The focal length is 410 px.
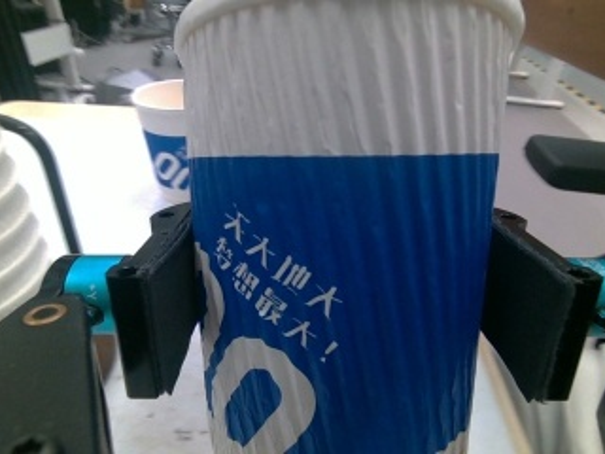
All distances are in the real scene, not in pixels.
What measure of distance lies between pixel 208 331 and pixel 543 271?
0.209 feet

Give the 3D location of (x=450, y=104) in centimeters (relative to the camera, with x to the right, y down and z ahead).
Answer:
(2.3, -1.9, 6.5)

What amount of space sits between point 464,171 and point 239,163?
0.124 feet

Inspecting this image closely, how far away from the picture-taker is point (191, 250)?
8.7cm

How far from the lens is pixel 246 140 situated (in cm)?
6.8

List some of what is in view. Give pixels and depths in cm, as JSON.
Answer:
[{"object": "lone blue-and-white cup", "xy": [163, 133], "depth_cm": 32.0}]

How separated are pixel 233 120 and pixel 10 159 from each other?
5.78 inches

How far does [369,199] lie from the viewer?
0.065 metres

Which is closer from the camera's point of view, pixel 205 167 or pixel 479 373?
pixel 205 167

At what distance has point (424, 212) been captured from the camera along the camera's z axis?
0.219 ft

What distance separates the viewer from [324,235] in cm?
6.6

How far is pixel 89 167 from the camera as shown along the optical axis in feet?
1.365

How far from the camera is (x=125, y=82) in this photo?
195.7 cm

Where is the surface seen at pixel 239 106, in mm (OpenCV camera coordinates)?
(-10, -20, 67)

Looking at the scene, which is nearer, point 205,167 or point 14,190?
point 205,167

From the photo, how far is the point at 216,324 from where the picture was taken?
80 mm

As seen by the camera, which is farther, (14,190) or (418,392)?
(14,190)

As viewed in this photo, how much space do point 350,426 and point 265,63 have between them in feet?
0.205
